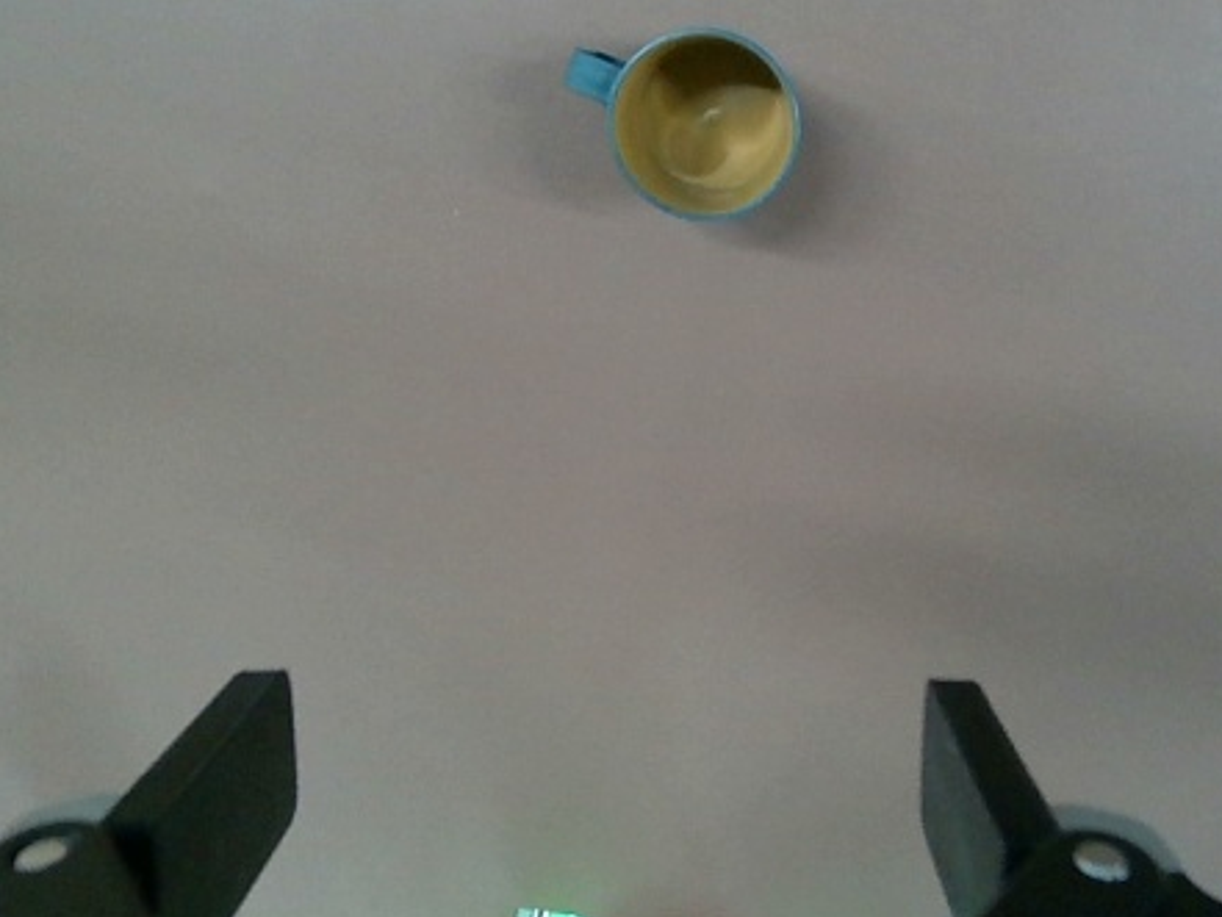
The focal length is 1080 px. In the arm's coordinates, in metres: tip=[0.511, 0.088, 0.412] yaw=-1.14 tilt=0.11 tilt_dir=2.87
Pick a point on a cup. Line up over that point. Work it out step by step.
Cup: pixel (702, 106)
Going straight down, the gripper lands at: (716, 267)
Error right in the picture ≈ -0.006 m
Error up in the picture ≈ 0.084 m
Picture right, in the arm's axes = (cos(yaw), sin(yaw)) = (cos(-1.14), sin(-1.14)) = (0.418, -0.909)
Picture up, in the arm's axes = (-sin(yaw), cos(yaw)) = (0.909, 0.418)
Move = error right × picture right + error up × picture up = -0.006 × (0.418, -0.909) + 0.084 × (0.909, 0.418) = (0.074, 0.041) m
Target = tip + move = (0.511, 0.088) + (0.074, 0.041) = (0.585, 0.129) m
Length of the move = √(0.074² + 0.041²) = 0.085 m
Lined up before moving (within 0.02 m)? 0.085 ≥ 0.02, so no
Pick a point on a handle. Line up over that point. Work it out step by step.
Handle: pixel (591, 70)
Going straight down, the gripper lands at: (716, 267)
Error right in the picture ≈ -0.053 m
Error up in the picture ≈ 0.101 m
Picture right, in the arm's axes = (cos(yaw), sin(yaw)) = (cos(-1.14), sin(-1.14)) = (0.418, -0.909)
Picture up, in the arm's axes = (-sin(yaw), cos(yaw)) = (0.909, 0.418)
Move = error right × picture right + error up × picture up = -0.053 × (0.418, -0.909) + 0.101 × (0.909, 0.418) = (0.070, 0.090) m
Target = tip + move = (0.511, 0.088) + (0.070, 0.090) = (0.581, 0.178) m
Length of the move = √(0.070² + 0.090²) = 0.114 m
Lined up before moving (within 0.02 m)? 0.114 ≥ 0.02, so no
